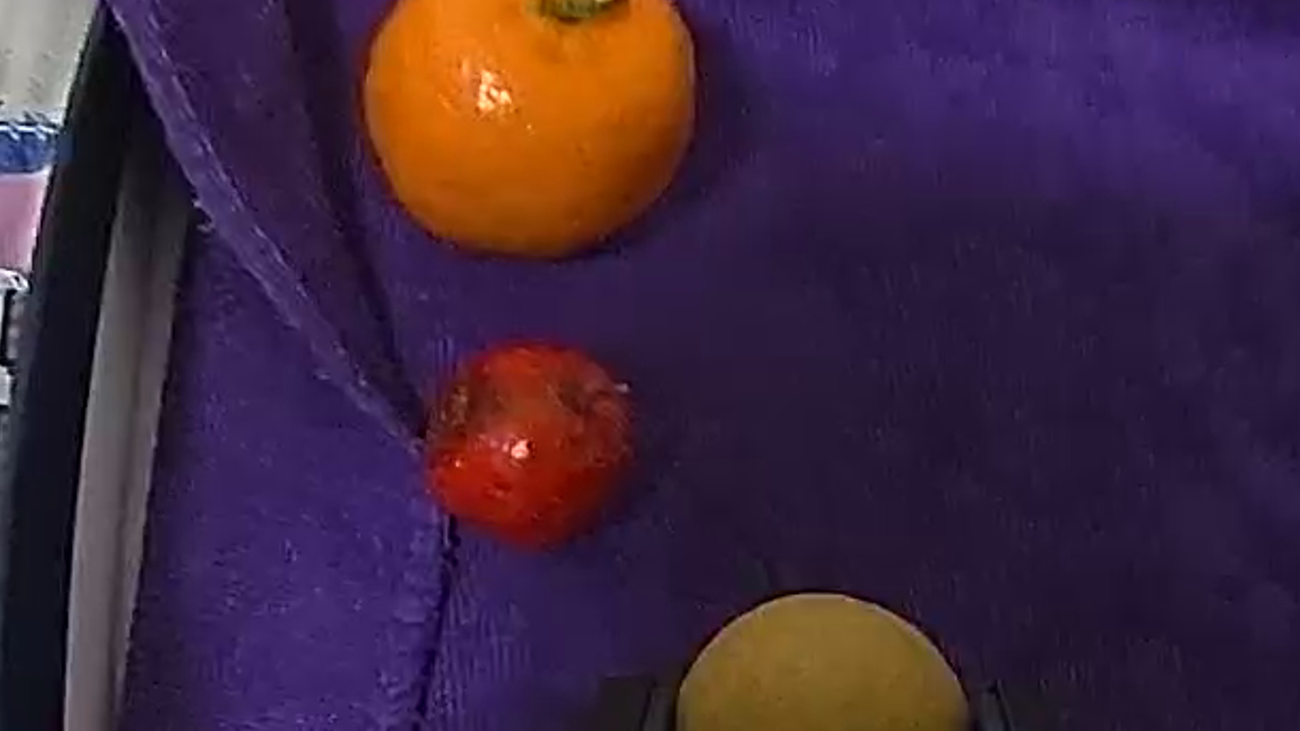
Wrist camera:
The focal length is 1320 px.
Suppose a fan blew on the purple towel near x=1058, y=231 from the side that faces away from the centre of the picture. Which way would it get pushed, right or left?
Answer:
Left.
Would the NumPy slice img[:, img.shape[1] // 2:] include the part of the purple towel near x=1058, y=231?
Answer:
Yes.
